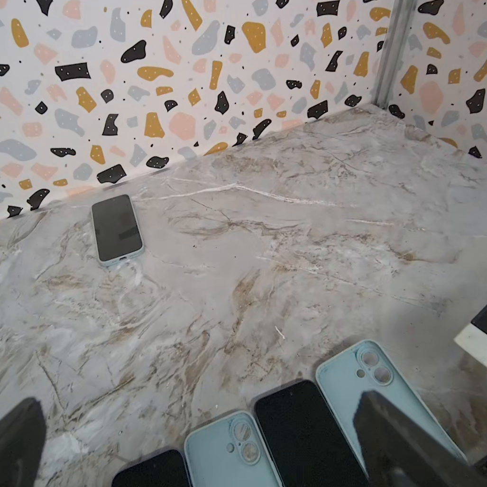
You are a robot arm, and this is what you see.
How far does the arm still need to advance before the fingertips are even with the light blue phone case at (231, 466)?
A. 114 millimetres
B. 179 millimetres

A

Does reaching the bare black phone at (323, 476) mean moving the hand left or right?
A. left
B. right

B

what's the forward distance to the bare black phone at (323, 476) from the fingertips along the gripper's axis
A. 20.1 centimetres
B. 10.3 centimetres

B

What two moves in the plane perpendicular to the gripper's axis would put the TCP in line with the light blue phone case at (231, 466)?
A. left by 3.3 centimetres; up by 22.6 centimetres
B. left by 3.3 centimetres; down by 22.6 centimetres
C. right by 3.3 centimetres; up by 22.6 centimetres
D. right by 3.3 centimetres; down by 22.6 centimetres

D

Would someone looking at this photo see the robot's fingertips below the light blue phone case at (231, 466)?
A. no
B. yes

A

